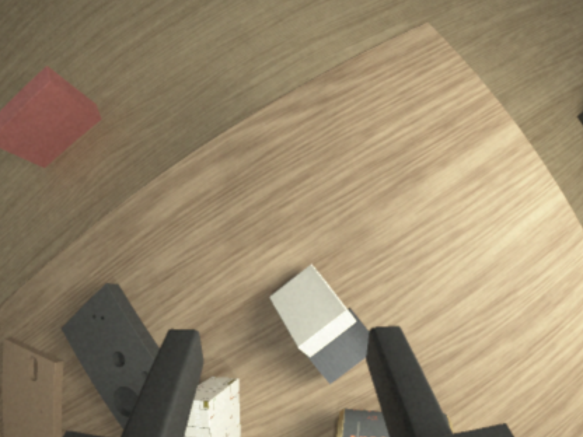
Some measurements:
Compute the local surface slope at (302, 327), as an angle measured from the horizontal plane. around 38 deg
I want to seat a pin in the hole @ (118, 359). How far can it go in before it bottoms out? around 14 millimetres
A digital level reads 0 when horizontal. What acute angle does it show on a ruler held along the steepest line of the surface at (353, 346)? around 0 deg
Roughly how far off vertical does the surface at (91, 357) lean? around 90 deg
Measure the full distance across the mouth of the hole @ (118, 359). around 21 millimetres
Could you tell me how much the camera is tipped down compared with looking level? around 76 deg
